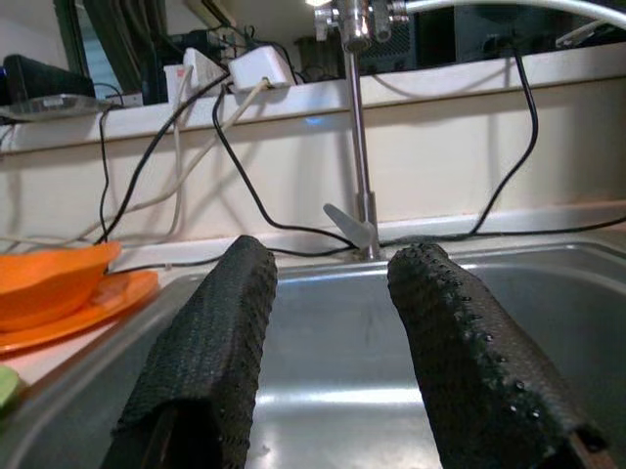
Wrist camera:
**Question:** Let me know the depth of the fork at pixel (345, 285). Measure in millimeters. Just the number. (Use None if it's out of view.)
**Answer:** None

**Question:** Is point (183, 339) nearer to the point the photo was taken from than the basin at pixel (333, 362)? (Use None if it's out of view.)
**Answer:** yep

